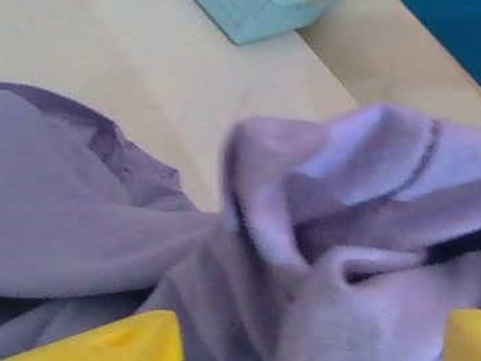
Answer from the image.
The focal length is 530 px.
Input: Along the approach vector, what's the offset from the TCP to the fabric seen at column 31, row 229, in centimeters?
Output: 17.3
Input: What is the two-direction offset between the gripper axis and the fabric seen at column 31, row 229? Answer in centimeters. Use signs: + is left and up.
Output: (15.6, -10.0)
